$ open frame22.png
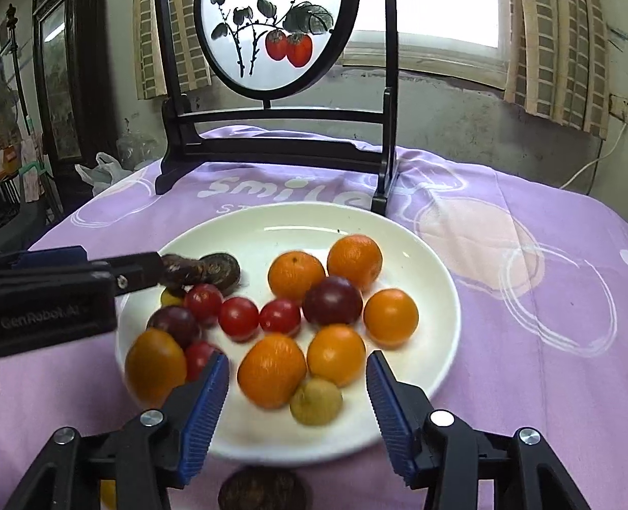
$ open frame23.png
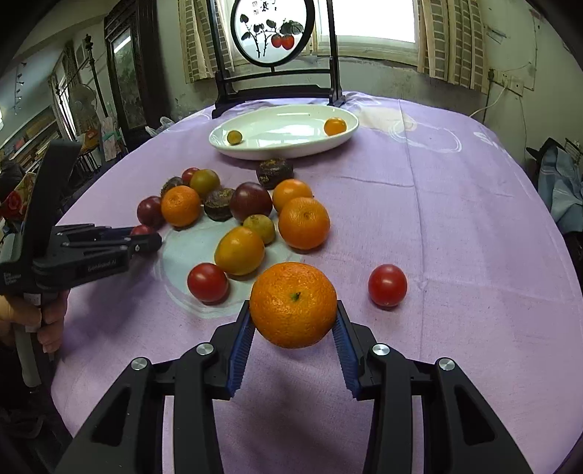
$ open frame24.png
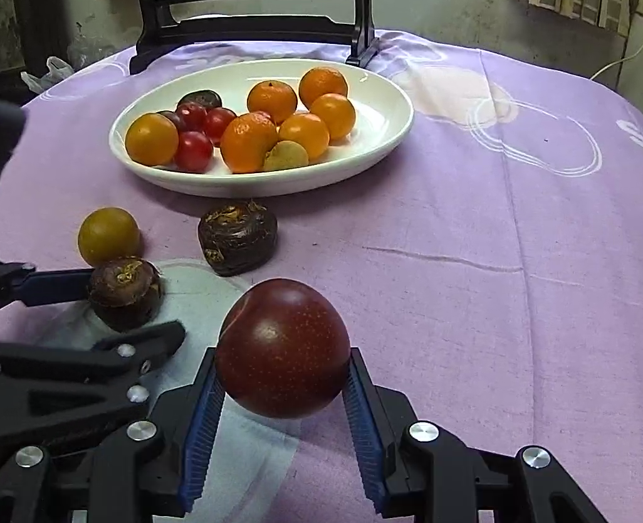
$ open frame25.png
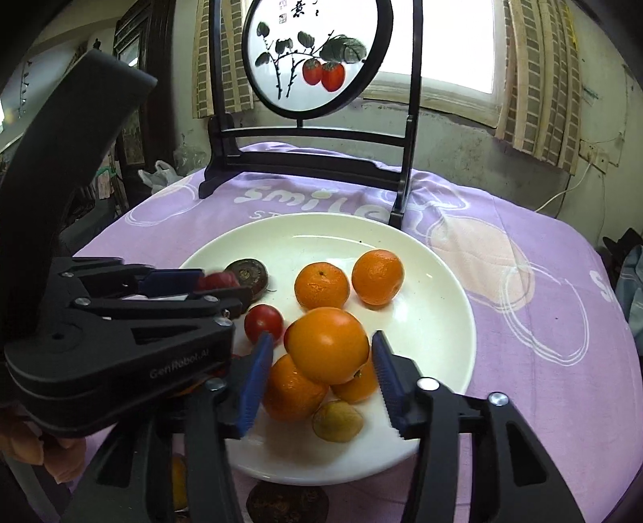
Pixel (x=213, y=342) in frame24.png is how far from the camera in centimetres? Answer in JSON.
{"value_cm": 18.2}
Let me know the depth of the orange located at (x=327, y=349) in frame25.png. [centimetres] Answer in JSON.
{"value_cm": 11.1}
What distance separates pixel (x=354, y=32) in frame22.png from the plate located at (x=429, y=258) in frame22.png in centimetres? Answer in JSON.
{"value_cm": 94.2}
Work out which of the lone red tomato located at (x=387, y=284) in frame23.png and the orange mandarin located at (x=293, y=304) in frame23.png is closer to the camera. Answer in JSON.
{"value": "orange mandarin"}
